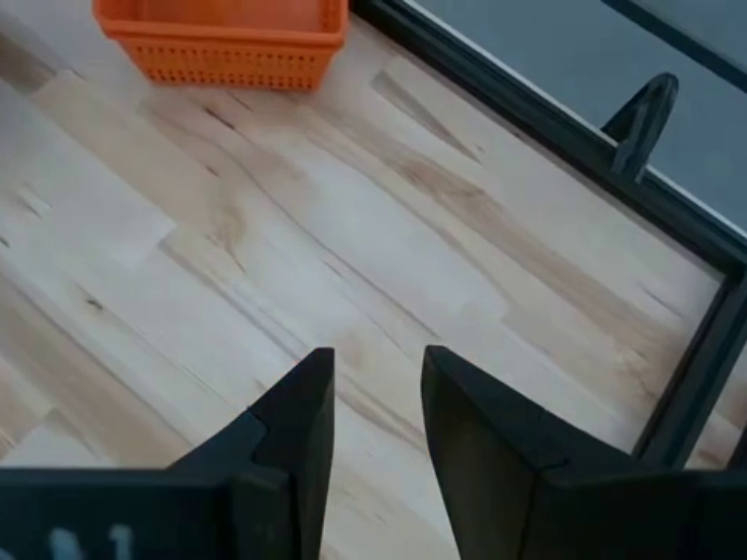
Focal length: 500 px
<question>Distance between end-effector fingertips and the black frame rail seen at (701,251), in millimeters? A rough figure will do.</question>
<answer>Around 369 mm.</answer>
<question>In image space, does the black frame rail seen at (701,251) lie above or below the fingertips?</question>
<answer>Above.</answer>
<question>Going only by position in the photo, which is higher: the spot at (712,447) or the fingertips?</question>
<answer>The fingertips.</answer>
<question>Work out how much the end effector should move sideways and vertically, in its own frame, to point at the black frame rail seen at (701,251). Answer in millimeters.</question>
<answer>Right: 260 mm; down: 50 mm.</answer>
